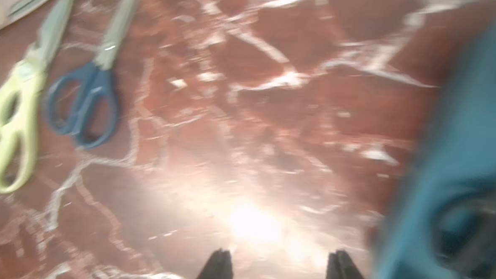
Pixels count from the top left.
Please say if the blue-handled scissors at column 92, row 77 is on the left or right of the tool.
Left.
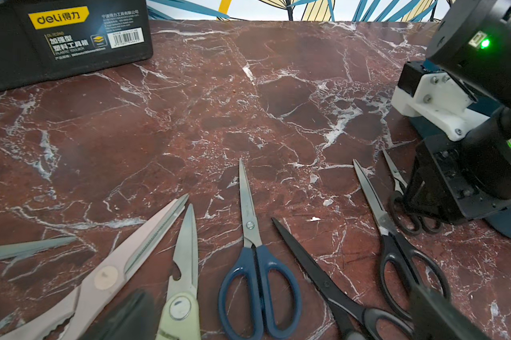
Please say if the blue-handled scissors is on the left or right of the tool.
Left.
